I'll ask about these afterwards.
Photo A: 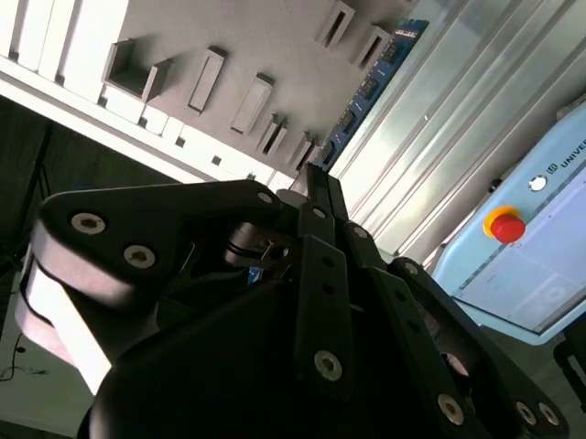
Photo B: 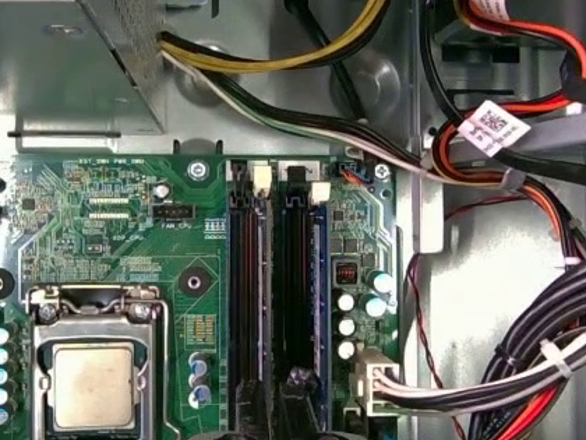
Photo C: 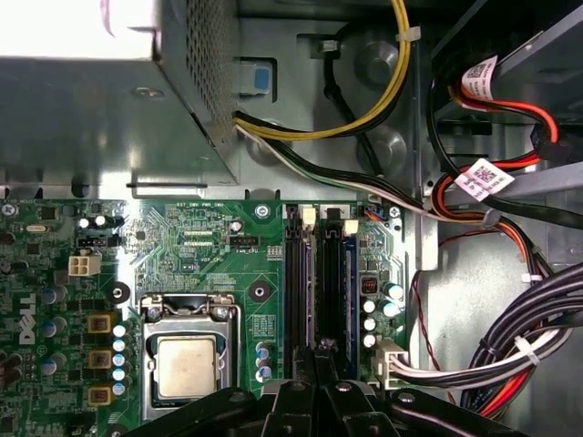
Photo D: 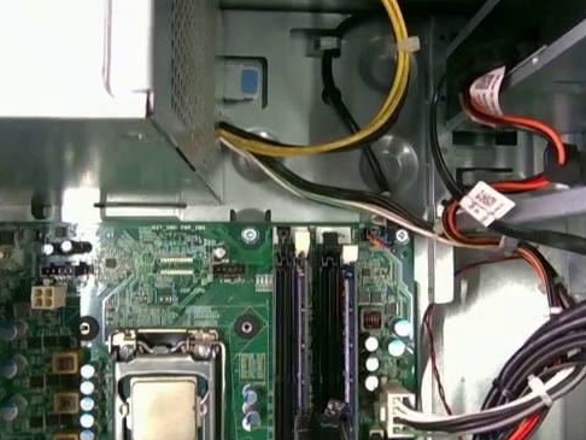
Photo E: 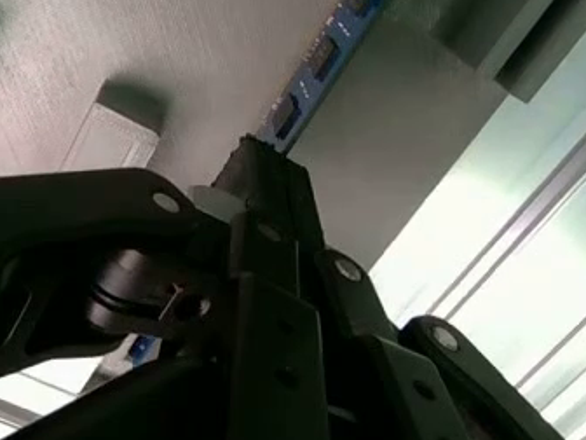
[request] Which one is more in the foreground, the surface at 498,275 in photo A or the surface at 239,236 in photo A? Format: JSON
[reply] {"estimate": "surface at 239,236 in photo A"}
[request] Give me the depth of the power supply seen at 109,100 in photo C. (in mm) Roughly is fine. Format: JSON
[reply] {"estimate_mm": 72}
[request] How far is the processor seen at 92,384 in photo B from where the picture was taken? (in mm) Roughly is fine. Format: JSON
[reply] {"estimate_mm": 204}
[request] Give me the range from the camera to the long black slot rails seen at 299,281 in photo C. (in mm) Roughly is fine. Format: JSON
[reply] {"estimate_mm": 193}
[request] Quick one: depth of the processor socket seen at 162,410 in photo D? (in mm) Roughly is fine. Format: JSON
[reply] {"estimate_mm": 213}
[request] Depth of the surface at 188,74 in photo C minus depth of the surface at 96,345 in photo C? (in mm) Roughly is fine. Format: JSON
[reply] {"estimate_mm": -113}
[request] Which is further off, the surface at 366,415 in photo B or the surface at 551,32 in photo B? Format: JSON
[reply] {"estimate": "surface at 366,415 in photo B"}
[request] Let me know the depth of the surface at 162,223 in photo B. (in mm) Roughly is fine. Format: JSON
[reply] {"estimate_mm": 213}
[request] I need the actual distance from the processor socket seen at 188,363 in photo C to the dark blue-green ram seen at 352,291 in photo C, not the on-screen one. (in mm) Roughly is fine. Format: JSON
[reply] {"estimate_mm": 93}
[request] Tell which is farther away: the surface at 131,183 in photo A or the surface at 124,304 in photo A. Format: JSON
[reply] {"estimate": "surface at 131,183 in photo A"}
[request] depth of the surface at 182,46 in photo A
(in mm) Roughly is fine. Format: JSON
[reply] {"estimate_mm": 314}
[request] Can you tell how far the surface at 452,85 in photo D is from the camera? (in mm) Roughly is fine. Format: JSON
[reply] {"estimate_mm": 223}
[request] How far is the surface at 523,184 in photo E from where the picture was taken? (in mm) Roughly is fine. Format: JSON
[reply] {"estimate_mm": 201}
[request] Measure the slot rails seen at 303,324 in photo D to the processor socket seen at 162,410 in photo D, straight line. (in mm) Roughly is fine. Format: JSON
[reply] {"estimate_mm": 75}
